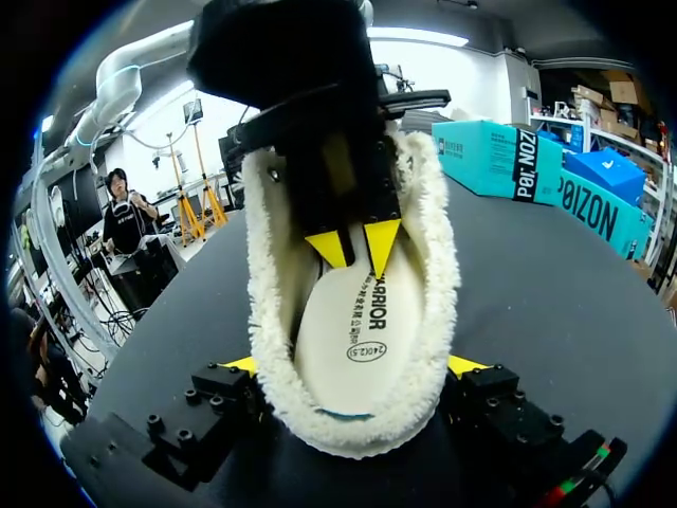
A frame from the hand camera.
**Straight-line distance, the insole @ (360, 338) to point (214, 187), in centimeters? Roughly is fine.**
344 centimeters

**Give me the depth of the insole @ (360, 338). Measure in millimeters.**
87 millimeters

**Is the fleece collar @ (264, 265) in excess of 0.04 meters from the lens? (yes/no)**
Yes

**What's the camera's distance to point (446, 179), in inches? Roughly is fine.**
18 inches

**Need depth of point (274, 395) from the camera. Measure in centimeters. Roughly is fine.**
6 centimeters

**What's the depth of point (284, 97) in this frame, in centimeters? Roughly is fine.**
8 centimeters

